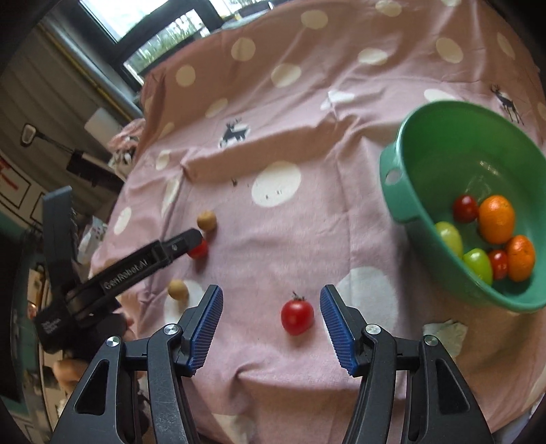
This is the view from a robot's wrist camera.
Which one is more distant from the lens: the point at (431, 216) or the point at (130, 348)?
The point at (431, 216).
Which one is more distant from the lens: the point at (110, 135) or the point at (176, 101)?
The point at (110, 135).
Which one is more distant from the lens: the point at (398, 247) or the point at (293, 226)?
The point at (293, 226).
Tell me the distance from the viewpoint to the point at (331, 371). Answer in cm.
12.6 centimetres.
